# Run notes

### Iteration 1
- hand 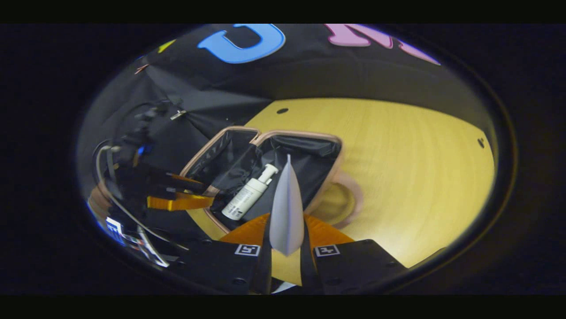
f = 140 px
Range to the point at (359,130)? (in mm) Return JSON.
{"answer_mm": 335}

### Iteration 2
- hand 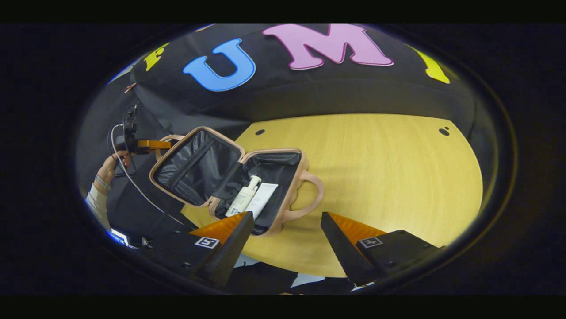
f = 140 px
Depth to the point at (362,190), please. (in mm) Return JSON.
{"answer_mm": 305}
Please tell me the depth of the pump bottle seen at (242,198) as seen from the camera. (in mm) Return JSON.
{"answer_mm": 396}
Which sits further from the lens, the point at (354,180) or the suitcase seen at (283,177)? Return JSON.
{"answer": "suitcase seen at (283,177)"}
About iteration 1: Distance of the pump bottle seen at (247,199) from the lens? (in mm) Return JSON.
{"answer_mm": 300}
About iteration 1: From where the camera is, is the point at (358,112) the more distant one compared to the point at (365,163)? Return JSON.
{"answer": true}

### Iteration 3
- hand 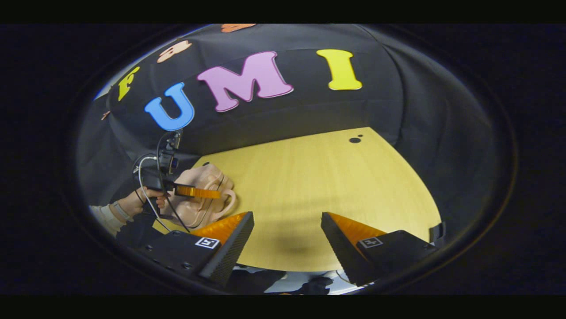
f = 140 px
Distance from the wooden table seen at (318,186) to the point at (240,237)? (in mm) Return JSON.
{"answer_mm": 363}
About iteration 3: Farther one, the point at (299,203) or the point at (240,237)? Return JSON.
{"answer": "point at (299,203)"}
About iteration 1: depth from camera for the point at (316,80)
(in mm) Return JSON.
{"answer_mm": 393}
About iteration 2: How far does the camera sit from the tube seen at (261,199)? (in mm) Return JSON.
{"answer_mm": 387}
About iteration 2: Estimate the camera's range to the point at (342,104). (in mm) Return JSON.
{"answer_mm": 468}
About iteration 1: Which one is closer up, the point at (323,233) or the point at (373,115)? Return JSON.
{"answer": "point at (323,233)"}
